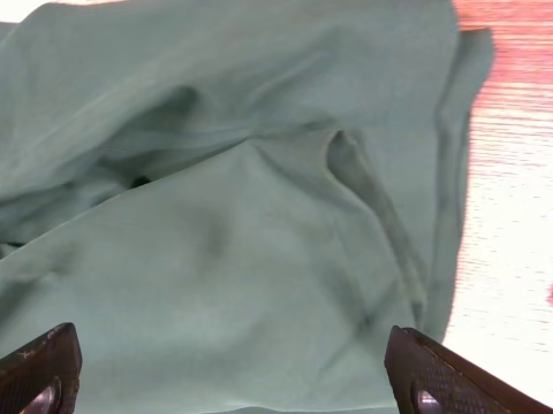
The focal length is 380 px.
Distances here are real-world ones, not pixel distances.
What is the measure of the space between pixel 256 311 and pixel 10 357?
0.15 metres

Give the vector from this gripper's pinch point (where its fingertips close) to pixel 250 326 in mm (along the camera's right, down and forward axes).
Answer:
(-6, 34, 119)

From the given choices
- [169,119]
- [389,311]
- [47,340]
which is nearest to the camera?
[47,340]

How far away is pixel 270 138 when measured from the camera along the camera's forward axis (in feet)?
0.61

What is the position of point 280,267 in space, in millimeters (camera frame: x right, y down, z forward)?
(2, 33, 206)

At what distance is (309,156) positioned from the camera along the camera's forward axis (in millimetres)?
184

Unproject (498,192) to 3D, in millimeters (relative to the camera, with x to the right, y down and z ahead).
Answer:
(108, -7, 193)

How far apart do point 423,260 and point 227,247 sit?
0.10m

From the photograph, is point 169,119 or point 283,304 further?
point 283,304

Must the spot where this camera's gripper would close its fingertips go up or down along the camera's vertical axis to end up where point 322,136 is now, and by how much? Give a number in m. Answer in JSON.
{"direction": "up", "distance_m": 0.068}

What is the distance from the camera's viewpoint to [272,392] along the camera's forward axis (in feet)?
0.72

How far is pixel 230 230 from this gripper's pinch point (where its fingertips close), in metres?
0.11

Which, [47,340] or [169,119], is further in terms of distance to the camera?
[169,119]

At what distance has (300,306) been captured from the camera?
8.24 inches

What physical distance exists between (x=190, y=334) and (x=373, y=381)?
0.11 metres

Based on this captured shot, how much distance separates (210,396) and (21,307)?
4.93 inches

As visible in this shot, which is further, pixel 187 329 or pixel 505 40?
pixel 187 329

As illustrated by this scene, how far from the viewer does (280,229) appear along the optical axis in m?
0.20

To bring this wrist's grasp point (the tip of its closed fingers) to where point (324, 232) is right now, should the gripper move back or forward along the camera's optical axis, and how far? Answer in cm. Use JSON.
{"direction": "forward", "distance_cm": 10.4}

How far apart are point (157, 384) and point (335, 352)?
10.8 cm

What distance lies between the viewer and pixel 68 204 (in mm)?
197

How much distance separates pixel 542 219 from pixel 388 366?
14.3 centimetres

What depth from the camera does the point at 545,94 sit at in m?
0.18

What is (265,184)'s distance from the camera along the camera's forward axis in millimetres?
192

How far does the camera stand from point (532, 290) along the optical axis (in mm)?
202

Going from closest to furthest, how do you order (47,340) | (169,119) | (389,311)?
(47,340), (169,119), (389,311)

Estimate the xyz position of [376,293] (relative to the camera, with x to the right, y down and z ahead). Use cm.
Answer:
(5.2, 4.6, 20.1)
